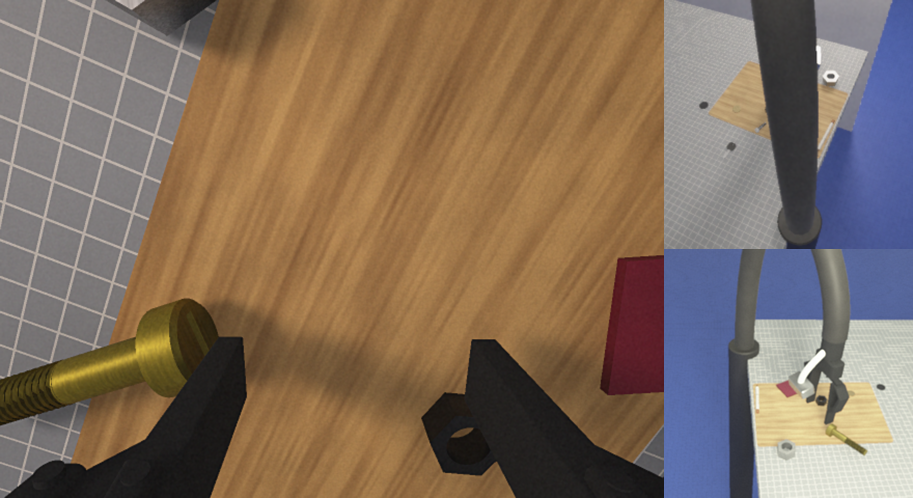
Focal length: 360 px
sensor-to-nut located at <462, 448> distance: 14.2 cm
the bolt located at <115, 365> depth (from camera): 11.4 cm
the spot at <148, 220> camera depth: 12.5 cm
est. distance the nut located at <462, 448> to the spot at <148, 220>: 14.8 cm
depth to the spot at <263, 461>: 15.1 cm
